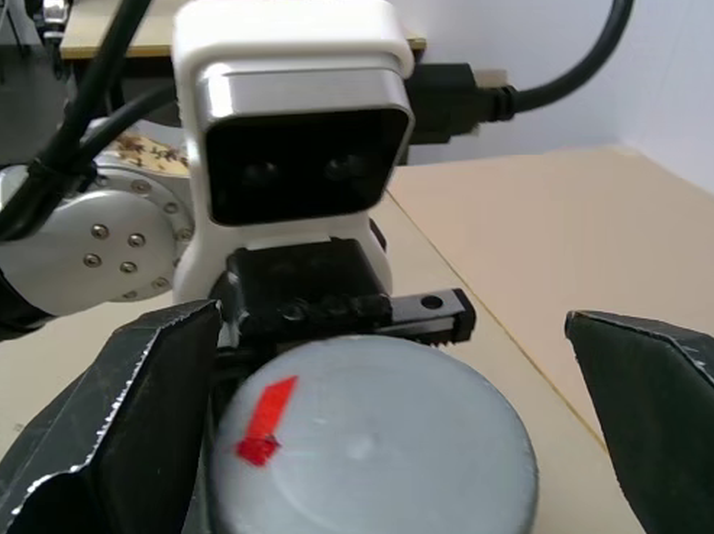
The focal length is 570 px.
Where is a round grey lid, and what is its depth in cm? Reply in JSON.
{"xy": [365, 445], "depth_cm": 8.8}
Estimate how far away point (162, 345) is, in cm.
7.5
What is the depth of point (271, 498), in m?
0.081
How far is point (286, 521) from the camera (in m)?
0.078
